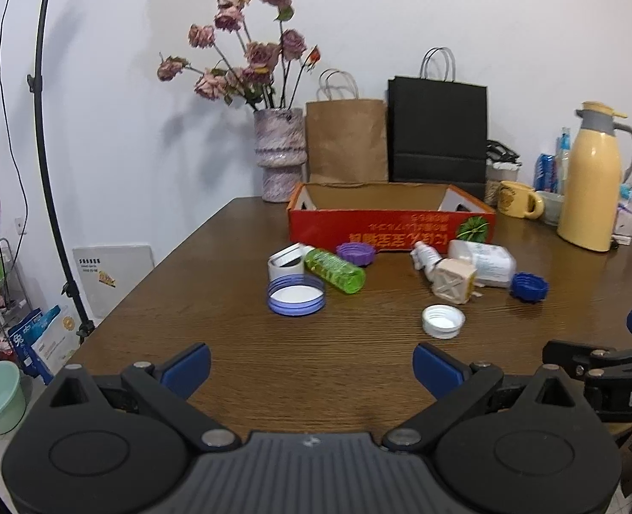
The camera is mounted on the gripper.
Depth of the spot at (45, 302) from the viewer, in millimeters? Close to 1164 millimeters.
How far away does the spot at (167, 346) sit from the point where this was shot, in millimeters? 287 millimeters, roughly.
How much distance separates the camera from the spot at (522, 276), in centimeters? It's about 35.6 centimeters away.
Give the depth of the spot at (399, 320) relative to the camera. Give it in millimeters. It's about 321 millimeters away.
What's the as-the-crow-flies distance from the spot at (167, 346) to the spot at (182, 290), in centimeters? Roughly 11.7 centimeters.
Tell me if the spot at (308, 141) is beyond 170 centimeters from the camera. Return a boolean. false
